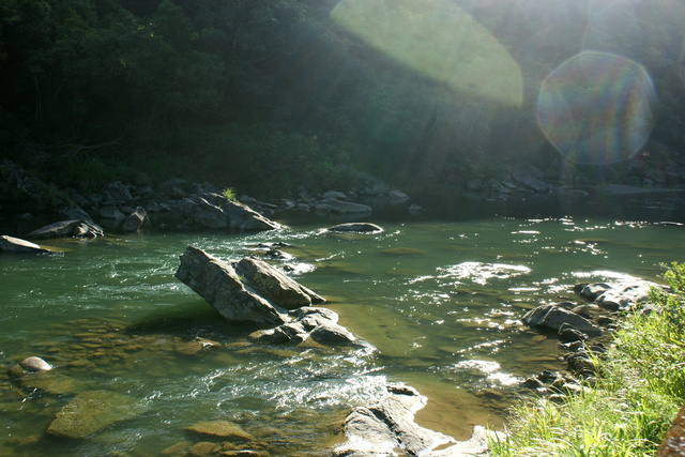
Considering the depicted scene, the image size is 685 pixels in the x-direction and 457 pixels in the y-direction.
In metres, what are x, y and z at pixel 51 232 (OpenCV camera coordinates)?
(-8.88, 0.13, 17.67)

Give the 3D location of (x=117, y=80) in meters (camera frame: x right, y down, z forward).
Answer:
(-12.34, -8.09, 31.66)

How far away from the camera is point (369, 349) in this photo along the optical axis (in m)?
8.26

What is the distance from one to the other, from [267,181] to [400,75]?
768 inches

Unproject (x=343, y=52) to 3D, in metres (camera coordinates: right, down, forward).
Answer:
(0.04, -13.13, 43.25)

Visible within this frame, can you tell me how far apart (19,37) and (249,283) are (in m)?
28.5

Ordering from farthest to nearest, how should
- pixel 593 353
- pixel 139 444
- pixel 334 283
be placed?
pixel 334 283 → pixel 593 353 → pixel 139 444

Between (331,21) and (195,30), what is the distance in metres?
12.9

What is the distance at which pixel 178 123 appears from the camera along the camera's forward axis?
36.3 meters

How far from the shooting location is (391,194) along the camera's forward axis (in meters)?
37.4

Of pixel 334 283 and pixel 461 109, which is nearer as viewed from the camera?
pixel 334 283

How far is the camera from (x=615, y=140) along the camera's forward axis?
198 feet

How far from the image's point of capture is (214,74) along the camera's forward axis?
32.8 metres

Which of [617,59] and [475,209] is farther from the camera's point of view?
[617,59]

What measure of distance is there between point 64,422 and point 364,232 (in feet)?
50.6

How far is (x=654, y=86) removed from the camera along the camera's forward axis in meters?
65.9

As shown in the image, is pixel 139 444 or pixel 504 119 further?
pixel 504 119

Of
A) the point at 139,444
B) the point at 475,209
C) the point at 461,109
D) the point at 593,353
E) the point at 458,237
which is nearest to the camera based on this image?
the point at 139,444

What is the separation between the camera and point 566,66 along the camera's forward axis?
203 feet

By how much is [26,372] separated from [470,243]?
14225 millimetres

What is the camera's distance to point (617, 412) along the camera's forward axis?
14.5 feet

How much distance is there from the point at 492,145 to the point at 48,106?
37.2 m

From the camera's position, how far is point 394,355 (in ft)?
26.6
